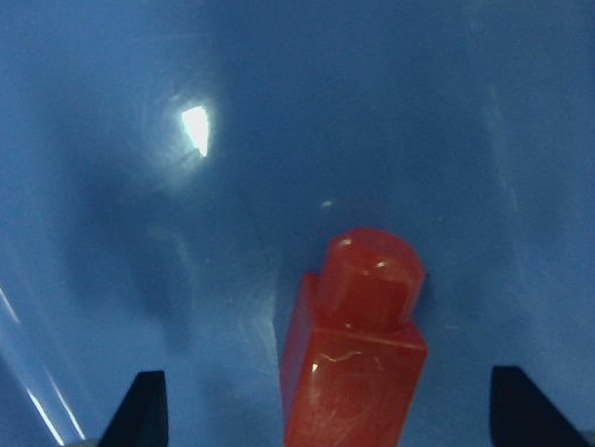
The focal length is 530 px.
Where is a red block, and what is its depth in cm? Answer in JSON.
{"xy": [356, 348], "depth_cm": 13.5}
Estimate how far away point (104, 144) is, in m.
0.145
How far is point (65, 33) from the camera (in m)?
0.136
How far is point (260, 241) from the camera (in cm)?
15.7
